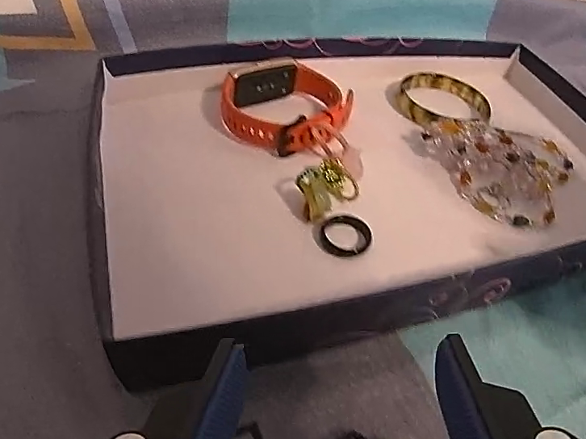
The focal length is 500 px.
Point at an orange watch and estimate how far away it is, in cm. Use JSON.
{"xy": [269, 81], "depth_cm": 27.0}
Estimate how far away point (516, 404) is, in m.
0.089
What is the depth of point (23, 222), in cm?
18.9
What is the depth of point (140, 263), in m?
0.185
